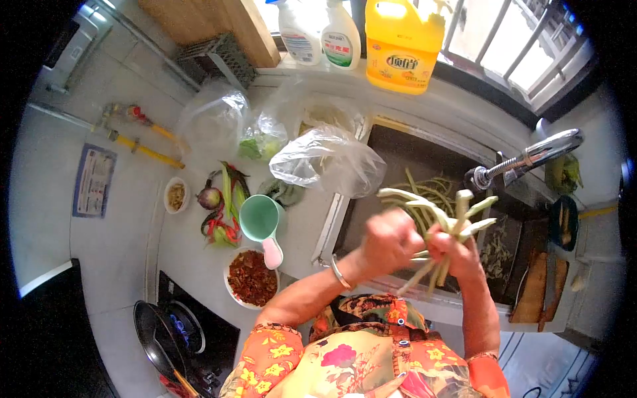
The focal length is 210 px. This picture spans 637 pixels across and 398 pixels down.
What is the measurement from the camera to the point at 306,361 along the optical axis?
0.669 feet

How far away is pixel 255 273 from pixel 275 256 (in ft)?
0.523

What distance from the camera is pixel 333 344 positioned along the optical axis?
221mm

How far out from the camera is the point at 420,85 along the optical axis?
0.349 meters

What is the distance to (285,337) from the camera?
25.0cm

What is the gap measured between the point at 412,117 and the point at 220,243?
64.4cm

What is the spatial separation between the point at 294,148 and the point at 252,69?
0.382 m

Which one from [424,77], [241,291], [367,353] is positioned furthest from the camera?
[241,291]

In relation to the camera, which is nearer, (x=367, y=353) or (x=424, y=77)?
(x=367, y=353)

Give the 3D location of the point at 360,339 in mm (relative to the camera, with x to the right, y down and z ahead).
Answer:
(50, 173, 229)

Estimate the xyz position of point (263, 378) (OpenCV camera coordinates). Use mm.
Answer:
(-67, 189, 164)

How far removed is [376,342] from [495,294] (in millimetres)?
627

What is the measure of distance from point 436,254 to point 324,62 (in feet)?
1.725

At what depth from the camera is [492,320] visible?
0.212 m

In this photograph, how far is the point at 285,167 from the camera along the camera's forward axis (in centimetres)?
38.5

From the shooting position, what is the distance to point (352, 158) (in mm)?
372

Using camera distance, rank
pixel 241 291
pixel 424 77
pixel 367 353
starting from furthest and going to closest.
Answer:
pixel 241 291
pixel 424 77
pixel 367 353

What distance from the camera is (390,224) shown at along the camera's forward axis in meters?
0.244

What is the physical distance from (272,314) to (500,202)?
0.794m

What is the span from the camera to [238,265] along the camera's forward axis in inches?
20.15

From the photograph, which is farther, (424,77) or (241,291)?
(241,291)

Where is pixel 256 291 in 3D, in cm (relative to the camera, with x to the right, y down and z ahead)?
(-17.6, 21.8, 49.4)
